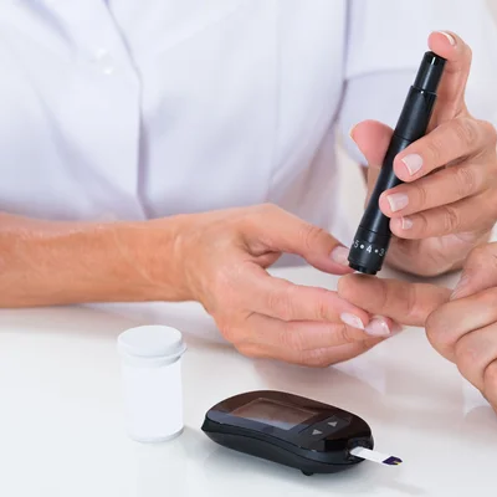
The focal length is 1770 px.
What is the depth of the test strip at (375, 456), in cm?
78.5
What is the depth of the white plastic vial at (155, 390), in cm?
81.5
